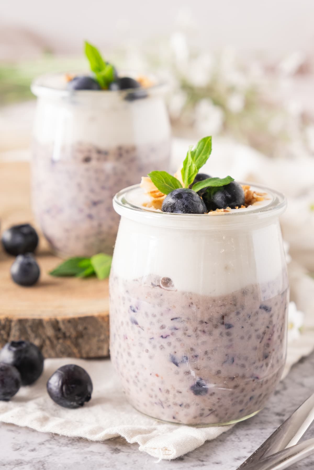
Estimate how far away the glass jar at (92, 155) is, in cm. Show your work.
Opposite edges: (64, 76), (64, 257)
Physical size ≈ 8.8 cm
Size in pixels = 257 - 76 = 181 px
Focal length ≈ 1370 px
Depth = focal length · physical size / size in pixels = 1370 · 8.8 / 181 = 66.6 cm
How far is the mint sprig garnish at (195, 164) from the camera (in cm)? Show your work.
Opposite edges: (148, 175), (211, 143)
Physical size ≈ 2.9 cm
Size in pixels = √((211 - 148)² + (175 - 143)²) = 71 px
Depth = focal length · physical size / size in pixels = 1370 · 2.9 / 71 = 56.0 cm
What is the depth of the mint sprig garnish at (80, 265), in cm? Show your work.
Opposite edges: (49, 272), (108, 276)
Physical size ≈ 2.9 cm
Size in pixels = √((108 - 49)² + (276 - 272)²) = 59 px
Depth = focal length · physical size / size in pixels = 1370 · 2.9 / 59 = 67.3 cm
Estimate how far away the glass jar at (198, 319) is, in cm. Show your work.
Opposite edges: (252, 185), (252, 416)
Physical size ≈ 9.1 cm
Size in pixels = 416 - 185 = 231 px
Depth = focal length · physical size / size in pixels = 1370 · 9.1 / 231 = 54.0 cm
